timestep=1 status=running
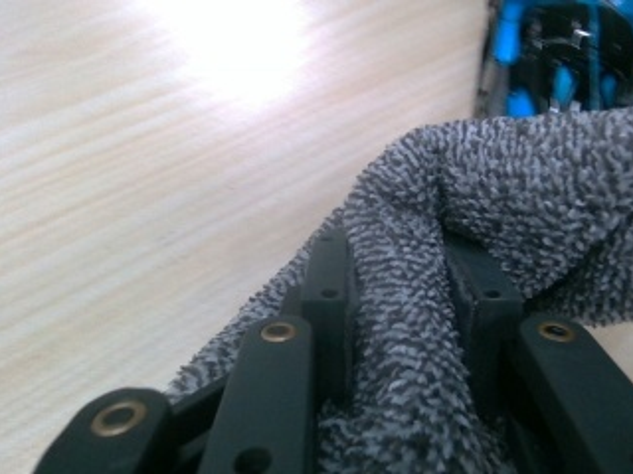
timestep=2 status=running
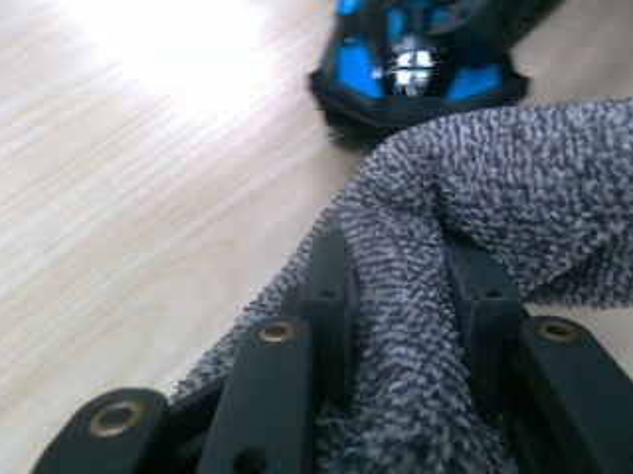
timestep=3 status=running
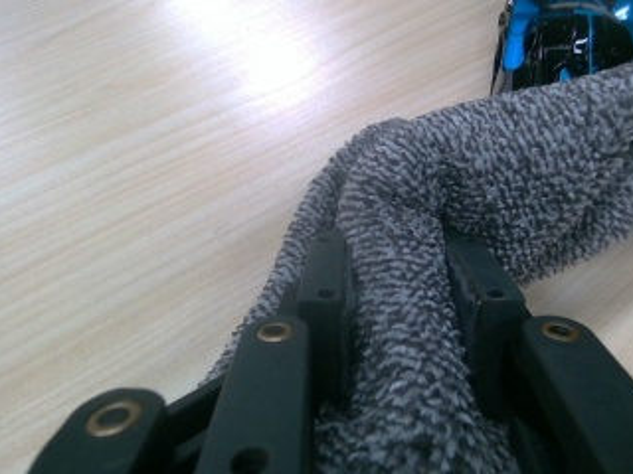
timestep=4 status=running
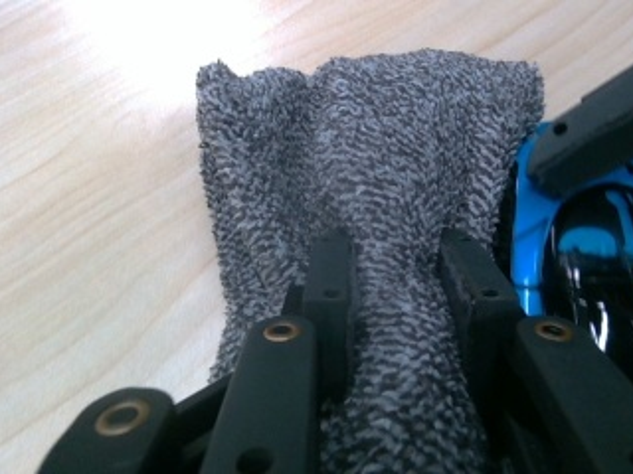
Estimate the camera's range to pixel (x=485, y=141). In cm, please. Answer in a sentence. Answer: The depth of pixel (x=485, y=141) is 9.5 cm.
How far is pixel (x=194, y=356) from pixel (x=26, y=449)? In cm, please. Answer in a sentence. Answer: Pixel (x=194, y=356) and pixel (x=26, y=449) are 4.2 cm apart.
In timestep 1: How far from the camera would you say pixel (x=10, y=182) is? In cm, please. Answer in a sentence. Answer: Seen from the camera, pixel (x=10, y=182) lies at a depth of 16.0 cm.
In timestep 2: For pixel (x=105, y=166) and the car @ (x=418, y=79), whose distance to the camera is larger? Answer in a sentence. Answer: In terms of distance to the camera, between pixel (x=105, y=166) and the car @ (x=418, y=79) the larger belongs to pixel (x=105, y=166).
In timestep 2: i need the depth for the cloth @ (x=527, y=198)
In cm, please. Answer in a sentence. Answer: From the lens, the cloth @ (x=527, y=198) is about 7.9 cm away.
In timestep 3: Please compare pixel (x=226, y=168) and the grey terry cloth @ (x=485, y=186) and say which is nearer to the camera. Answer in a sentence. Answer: Out of pixel (x=226, y=168) and the grey terry cloth @ (x=485, y=186), closest to the camera is the grey terry cloth @ (x=485, y=186).
